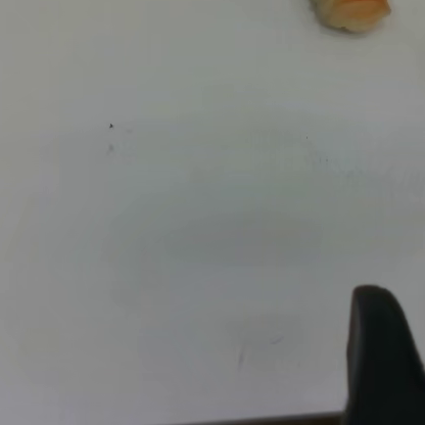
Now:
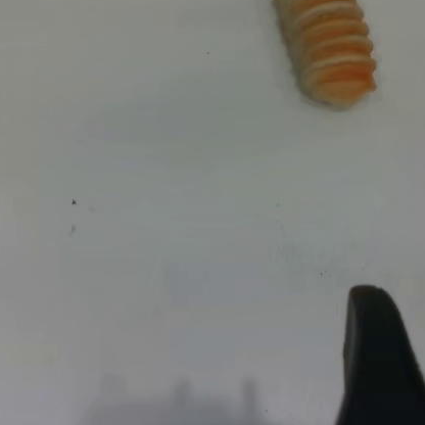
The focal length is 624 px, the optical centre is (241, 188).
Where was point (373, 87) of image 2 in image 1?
[388, 10]
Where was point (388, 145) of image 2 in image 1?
[407, 64]
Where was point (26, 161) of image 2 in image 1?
[66, 94]
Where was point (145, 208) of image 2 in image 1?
[177, 129]
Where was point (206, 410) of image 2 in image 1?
[242, 301]
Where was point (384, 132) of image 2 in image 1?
[402, 53]
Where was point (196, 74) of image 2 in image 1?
[220, 15]
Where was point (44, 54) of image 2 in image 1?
[82, 7]
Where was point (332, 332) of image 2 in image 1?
[362, 229]
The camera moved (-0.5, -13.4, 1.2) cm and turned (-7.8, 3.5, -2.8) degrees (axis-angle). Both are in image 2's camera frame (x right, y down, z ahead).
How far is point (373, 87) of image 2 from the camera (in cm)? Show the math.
Match in image 1: (388, 10)
Lens distortion: small
Corrected for the turn = (388, 10) rotated by (7.8, -3.5, 2.8) degrees = (365, -76)
Parallax in y = -76 - 87 = -163 px
Pixels from centre = -76 - 188 = -264 px
Depth = (focal length · move down - pixels from centre · move ahead) / parallax = (624 · (-13.4) - (-264) · 1.2) / (-163) = (-8361.6 - (-316.8)) / (-163) = -8044.8 / (-163) = 49.4 cm
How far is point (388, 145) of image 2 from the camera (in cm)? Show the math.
Match in image 1: (407, 64)
Lens distortion: small
Corrected for the turn = (407, 64) rotated by (7.8, -3.5, 2.8) degrees = (380, -17)
Parallax in y = -17 - 145 = -162 px
Pixels from centre = -17 - 188 = -205 px
Depth = (focal length · move down - pixels from centre · move ahead) / parallax = (624 · (-13.4) - (-205) · 1.2) / (-162) = (-8361.6 - (-246)) / (-162) = -8115.6 / (-162) = 50.1 cm
